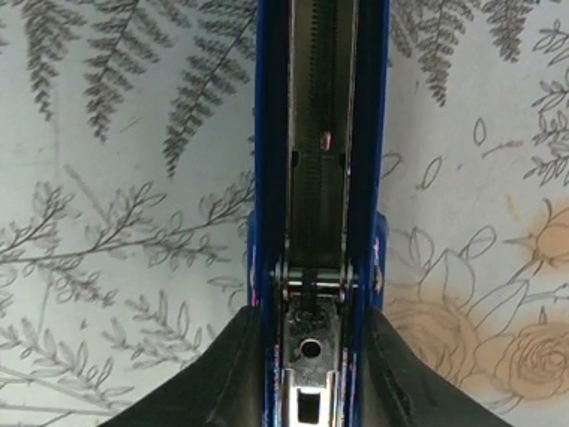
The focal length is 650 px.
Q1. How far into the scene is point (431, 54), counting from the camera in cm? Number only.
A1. 15.1

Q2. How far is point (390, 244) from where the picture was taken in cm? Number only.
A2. 16.7

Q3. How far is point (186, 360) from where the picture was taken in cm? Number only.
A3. 17.7

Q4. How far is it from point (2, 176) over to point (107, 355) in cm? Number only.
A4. 5.4

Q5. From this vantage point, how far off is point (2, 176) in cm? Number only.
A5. 15.7

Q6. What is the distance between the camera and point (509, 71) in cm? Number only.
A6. 15.3

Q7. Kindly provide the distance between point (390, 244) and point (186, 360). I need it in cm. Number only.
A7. 6.4

